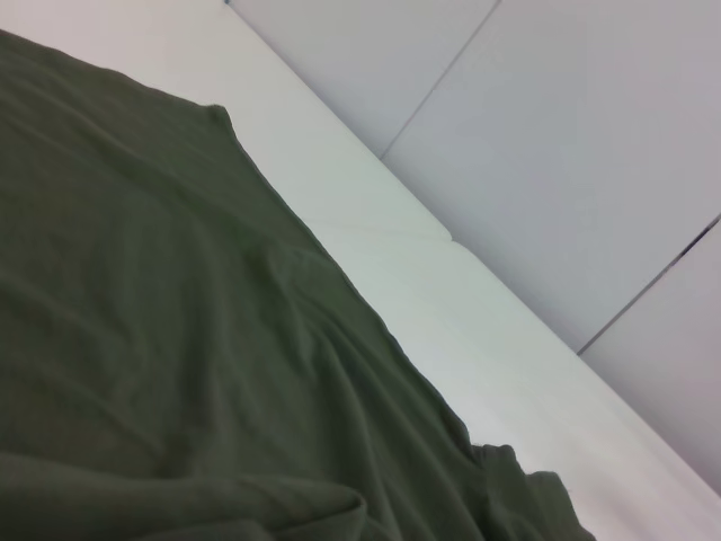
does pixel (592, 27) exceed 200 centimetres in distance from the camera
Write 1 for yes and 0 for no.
0
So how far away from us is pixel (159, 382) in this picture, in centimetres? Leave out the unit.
32.5
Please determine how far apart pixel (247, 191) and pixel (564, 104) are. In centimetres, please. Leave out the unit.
48.8
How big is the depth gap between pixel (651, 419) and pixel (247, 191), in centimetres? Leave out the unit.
24.3
